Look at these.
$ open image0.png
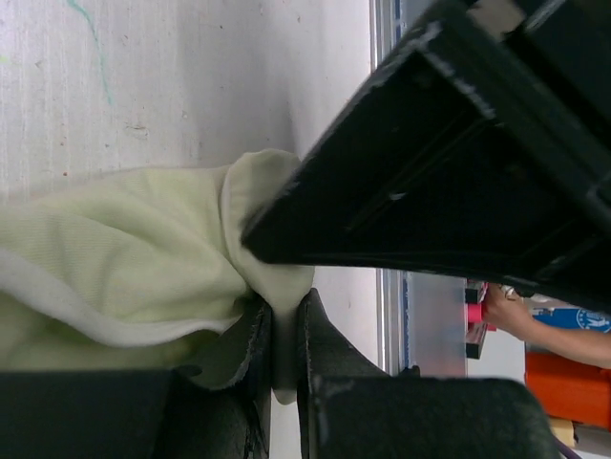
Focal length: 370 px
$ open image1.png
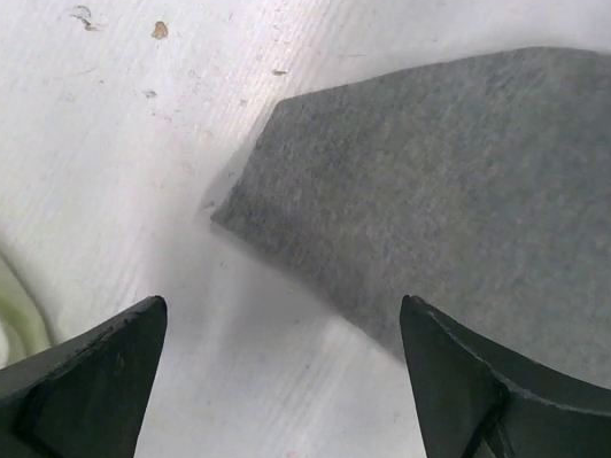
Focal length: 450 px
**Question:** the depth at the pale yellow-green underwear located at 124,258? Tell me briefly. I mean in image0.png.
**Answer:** 8.9 centimetres or so.

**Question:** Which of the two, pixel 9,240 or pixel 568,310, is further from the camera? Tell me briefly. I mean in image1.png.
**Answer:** My answer is pixel 568,310.

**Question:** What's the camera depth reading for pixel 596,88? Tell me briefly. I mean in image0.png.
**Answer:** It's about 7.0 centimetres away.

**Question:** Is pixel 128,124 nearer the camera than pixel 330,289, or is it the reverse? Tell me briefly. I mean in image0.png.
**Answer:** Pixel 128,124.

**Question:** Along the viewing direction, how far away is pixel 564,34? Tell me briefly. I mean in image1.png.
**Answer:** Roughly 18.1 centimetres from the viewpoint.

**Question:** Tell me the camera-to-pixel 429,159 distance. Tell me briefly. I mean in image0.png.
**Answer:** Maybe 9.0 centimetres.

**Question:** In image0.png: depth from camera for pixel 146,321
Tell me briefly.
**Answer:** 9.5 centimetres from the camera.

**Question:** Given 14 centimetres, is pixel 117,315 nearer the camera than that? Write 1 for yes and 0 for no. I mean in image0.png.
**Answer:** 1

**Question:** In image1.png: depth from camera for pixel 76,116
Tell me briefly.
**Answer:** 16.5 centimetres, roughly.

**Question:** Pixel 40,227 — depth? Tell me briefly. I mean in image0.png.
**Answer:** Estimated at 7.4 centimetres.

